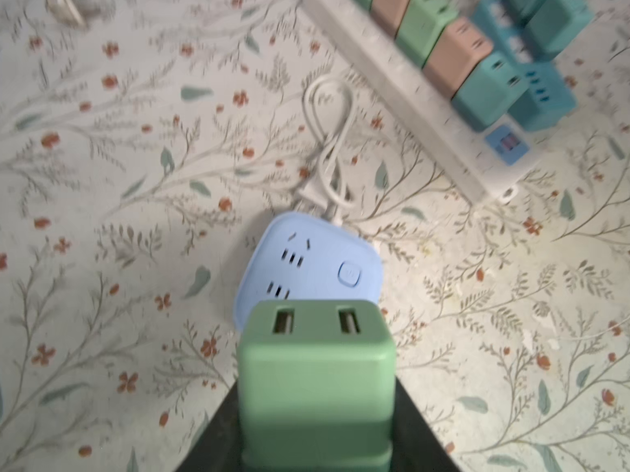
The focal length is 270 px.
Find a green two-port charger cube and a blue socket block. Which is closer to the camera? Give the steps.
Green two-port charger cube: pixel (316, 355), depth ≈ 6.6 cm
Blue socket block: pixel (547, 101), depth ≈ 28.2 cm
Depths: 6.6 < 28.2
Closer to the camera: green two-port charger cube
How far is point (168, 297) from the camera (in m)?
0.216
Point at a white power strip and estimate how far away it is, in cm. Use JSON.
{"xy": [484, 176], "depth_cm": 24.5}
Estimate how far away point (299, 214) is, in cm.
21.7
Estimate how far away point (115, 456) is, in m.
0.182
